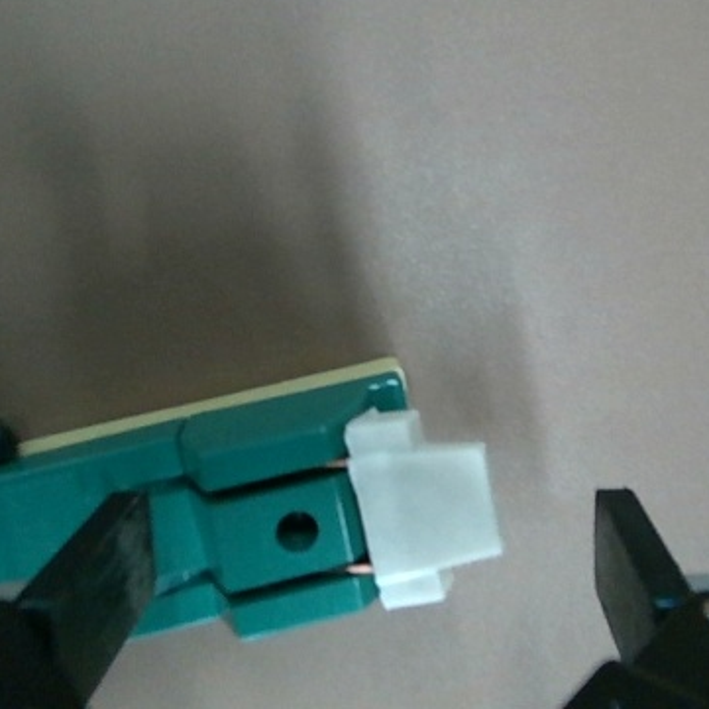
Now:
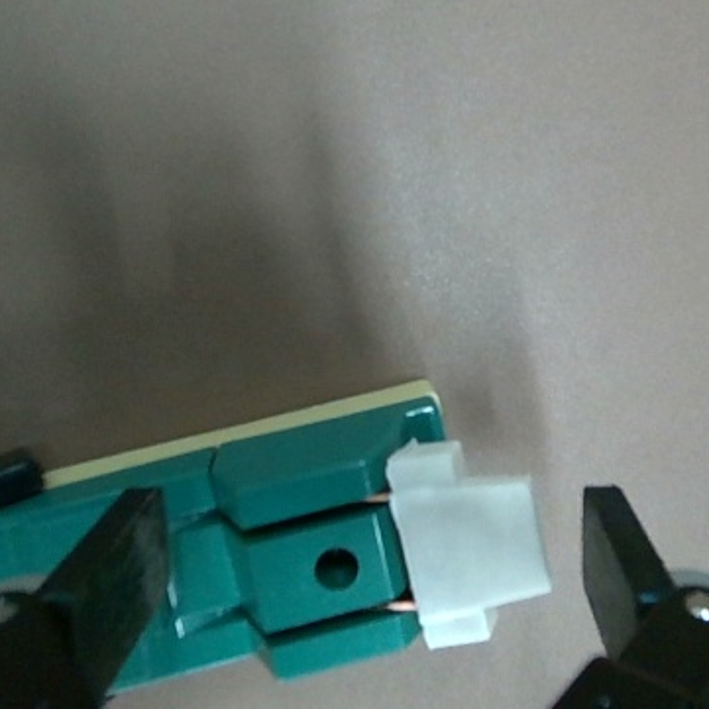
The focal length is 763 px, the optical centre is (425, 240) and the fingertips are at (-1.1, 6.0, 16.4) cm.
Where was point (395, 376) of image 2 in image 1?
[364, 353]
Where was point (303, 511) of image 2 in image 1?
[266, 475]
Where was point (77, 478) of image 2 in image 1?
[51, 446]
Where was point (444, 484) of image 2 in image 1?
[401, 449]
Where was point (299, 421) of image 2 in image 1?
[268, 394]
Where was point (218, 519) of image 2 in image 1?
[185, 484]
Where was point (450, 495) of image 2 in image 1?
[406, 461]
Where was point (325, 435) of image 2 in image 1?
[290, 406]
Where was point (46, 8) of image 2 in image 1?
out of view
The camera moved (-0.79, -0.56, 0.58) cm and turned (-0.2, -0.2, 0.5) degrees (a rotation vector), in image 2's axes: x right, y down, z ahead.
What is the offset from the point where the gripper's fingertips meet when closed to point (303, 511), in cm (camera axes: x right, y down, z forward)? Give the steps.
Same point in image 1: (266, 475)
Lens distortion: small
With the camera's turn undone = (266, 475) rotated by (0.2, 0.2, -0.5) degrees = (271, 473)
Parallax in y = 473 - 511 = -38 px
Pixels from centre = 473 - 240 = 233 px
Depth = (focal length * move down - pixels from centre * move ahead) / parallax = (763 * (-0.56) - 233 * 0.58) / (-38) = (-427.28 - 135.14) / (-38) = -562.42 / (-38) = 14.8 cm
Right of the camera = (x - centre x) * depth / focal length = (303 - 425) * 14.8 / 763 = -2.4 cm
Down from the camera = (y - centre y) * depth / focal length = (511 - 240) * 14.8 / 763 = 5.3 cm
Offset = (right, down, depth) - fingertips = (-2.4, 5.3, 14.8) - (-1.1, 6.0, 16.4) = (-1.3, -0.7, -1.6) cm
If I closed now, would that point be between the fingertips? yes
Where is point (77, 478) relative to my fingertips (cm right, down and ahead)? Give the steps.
Same point in image 1: (51, 446)
Lens distortion: small
With the camera's turn undone = (51, 446) rotated by (0.2, 0.2, -0.5) degrees = (56, 446)
Parallax in y = 446 - 478 = -32 px
Pixels from centre = 446 - 240 = 206 px
Depth = (focal length * move down - pixels from centre * move ahead) / parallax = (763 * (-0.56) - 206 * 0.58) / (-32) = (-427.28 - 119.48) / (-32) = -546.76 / (-32) = 17.1 cm
Right of the camera = (x - centre x) * depth / focal length = (77 - 425) * 17.1 / 763 = -7.8 cm
Down from the camera = (y - centre y) * depth / focal length = (478 - 240) * 17.1 / 763 = 5.3 cm
Offset = (right, down, depth) - fingertips = (-7.8, 5.3, 17.1) - (-1.1, 6.0, 16.4) = (-6.7, -0.7, 0.7) cm
If I closed now, would that point be between the fingertips? no
